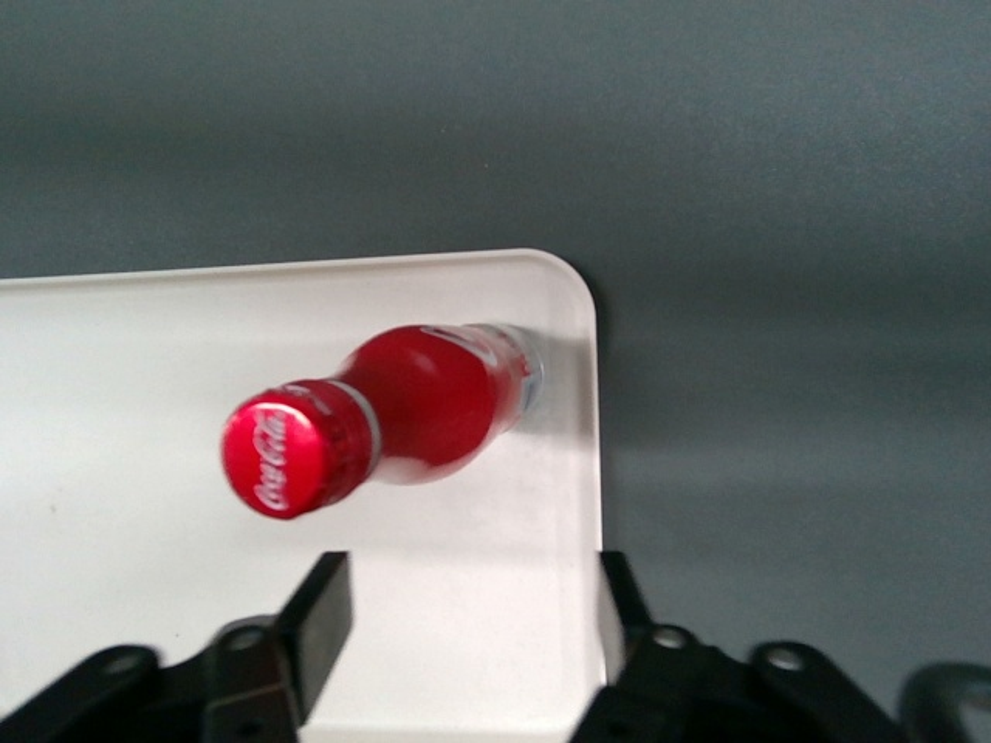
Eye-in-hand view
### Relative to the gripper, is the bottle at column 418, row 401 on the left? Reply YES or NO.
YES

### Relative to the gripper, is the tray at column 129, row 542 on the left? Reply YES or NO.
YES

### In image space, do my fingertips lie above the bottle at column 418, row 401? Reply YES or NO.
NO

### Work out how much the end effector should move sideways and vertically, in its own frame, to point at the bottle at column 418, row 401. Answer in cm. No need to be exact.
left by 2 centimetres, up by 4 centimetres

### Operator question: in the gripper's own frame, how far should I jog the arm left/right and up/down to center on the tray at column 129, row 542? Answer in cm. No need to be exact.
left by 20 centimetres, down by 7 centimetres

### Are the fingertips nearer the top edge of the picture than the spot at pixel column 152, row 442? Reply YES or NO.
NO

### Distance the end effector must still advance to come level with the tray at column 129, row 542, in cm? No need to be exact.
17 centimetres

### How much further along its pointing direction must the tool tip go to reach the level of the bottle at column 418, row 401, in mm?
26 millimetres

